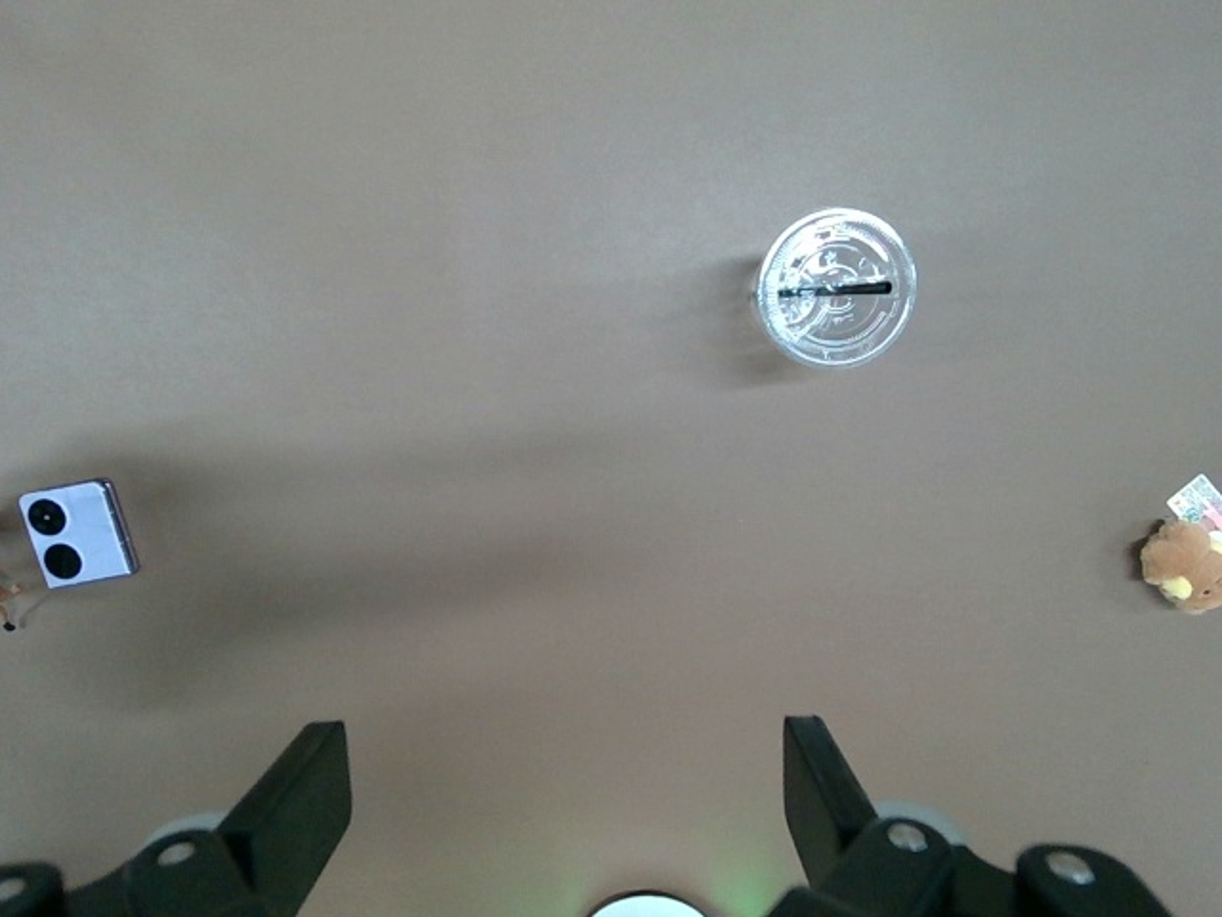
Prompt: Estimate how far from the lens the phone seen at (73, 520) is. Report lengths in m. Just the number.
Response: 0.617

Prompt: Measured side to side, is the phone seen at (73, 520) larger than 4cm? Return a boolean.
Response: true

